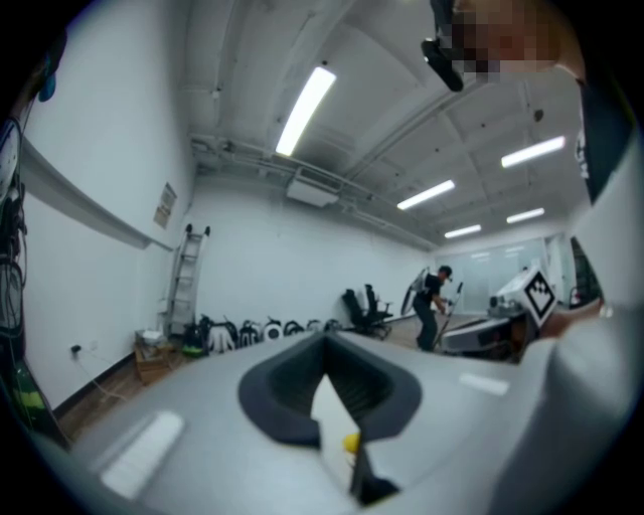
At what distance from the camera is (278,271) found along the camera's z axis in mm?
2795

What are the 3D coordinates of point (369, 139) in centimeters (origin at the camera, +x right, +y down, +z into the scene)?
(75.3, -194.4, 207.0)

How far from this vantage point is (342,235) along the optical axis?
3716mm

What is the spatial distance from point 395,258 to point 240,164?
16.187ft

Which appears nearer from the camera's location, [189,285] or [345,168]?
[189,285]

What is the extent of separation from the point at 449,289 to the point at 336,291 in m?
4.842

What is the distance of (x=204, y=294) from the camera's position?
207.9 centimetres

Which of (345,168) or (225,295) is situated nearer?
(225,295)

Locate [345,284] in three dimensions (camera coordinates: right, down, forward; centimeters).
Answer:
(51.1, 64.0, 351.8)

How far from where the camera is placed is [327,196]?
2940mm

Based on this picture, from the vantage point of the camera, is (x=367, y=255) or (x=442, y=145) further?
(x=367, y=255)

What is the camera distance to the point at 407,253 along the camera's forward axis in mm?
5090

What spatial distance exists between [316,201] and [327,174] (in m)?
0.636

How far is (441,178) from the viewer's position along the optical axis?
291.8 centimetres

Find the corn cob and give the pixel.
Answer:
(351, 442)

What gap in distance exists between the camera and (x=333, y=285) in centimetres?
334.8

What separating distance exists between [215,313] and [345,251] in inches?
117.62

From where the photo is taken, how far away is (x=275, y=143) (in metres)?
2.063
